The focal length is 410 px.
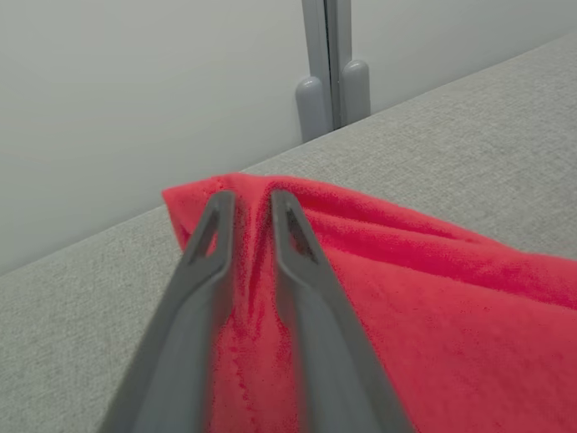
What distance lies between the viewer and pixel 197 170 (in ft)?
1.81

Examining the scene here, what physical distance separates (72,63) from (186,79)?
0.401 feet

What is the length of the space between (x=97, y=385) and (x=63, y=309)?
0.05 m

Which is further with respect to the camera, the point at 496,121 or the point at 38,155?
the point at 38,155

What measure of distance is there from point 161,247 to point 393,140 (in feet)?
0.52

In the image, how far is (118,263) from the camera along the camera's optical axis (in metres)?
0.23

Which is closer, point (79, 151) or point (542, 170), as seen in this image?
point (542, 170)

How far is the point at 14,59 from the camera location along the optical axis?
14.77 inches

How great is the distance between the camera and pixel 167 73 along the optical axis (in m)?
0.44

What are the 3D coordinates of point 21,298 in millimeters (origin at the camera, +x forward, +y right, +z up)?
(221, -147, -46)

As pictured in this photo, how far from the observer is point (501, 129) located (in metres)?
0.25

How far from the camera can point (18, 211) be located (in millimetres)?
495

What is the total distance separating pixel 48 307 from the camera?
0.21 meters

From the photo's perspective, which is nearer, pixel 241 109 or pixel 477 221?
pixel 477 221

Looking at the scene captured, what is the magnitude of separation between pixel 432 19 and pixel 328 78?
0.519ft

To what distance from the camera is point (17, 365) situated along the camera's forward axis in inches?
7.41

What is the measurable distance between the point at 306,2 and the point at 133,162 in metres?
0.29

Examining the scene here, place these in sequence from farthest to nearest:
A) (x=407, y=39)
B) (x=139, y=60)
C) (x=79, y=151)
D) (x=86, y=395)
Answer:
(x=407, y=39) > (x=79, y=151) > (x=139, y=60) > (x=86, y=395)

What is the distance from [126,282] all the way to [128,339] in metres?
0.04

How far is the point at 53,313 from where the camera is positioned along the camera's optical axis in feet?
0.68

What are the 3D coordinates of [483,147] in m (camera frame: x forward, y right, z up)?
(0.239, 0.112, 0.040)

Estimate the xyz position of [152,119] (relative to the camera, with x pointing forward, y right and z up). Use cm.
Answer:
(47.6, -16.4, 11.6)

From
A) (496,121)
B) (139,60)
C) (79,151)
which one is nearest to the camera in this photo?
(496,121)
